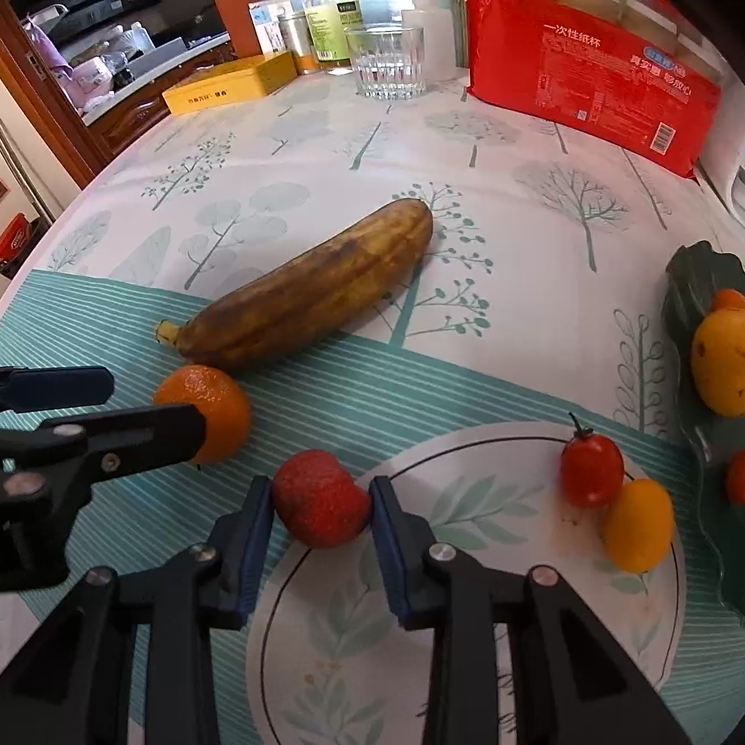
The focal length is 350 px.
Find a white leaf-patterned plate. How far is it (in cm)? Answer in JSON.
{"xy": [520, 554], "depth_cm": 10.7}
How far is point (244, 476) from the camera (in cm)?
14.2
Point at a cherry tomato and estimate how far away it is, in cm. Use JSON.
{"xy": [592, 469], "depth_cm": 9.4}
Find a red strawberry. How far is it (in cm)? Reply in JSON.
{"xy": [319, 495], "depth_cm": 10.2}
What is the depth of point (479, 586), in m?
0.062
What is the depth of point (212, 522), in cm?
13.6
